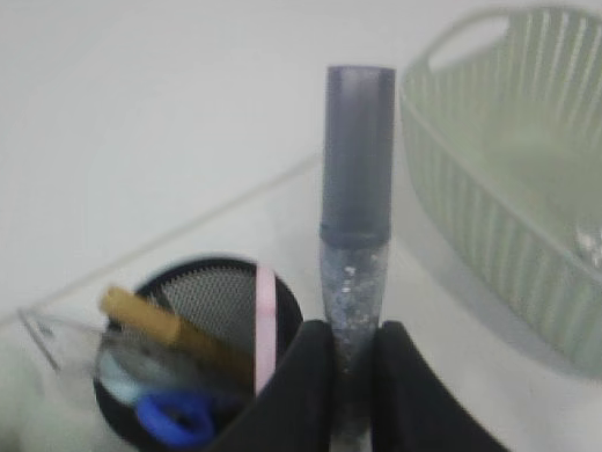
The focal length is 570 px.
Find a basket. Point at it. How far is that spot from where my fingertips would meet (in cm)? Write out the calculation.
Where the fingertips would meet: at (352, 362), depth ≈ 12.0 cm
Basket: at (569, 119), depth ≈ 41.3 cm
Forward = object depth - fingertip depth = 41.3 - 12.0 = 29.3 cm
Right of the fingertips ≈ 16.1 cm
Down from the fingertips ≈ -9.8 cm
Straight-line distance = √(forward² + right² + down²) = √(29.3² + 16.1² + (-9.8)²) = 34.8 cm
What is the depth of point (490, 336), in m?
0.334
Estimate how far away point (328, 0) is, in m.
0.582
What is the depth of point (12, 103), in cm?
50.0
